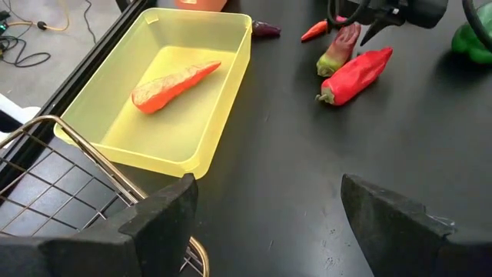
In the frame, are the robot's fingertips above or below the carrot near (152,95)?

Below.

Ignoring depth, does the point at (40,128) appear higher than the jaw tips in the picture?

Yes.

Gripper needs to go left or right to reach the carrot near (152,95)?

Left.

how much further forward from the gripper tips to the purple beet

14.7 inches.

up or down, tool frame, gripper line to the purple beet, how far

Up by 3.5 inches.

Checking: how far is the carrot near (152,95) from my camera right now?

13.9 inches.

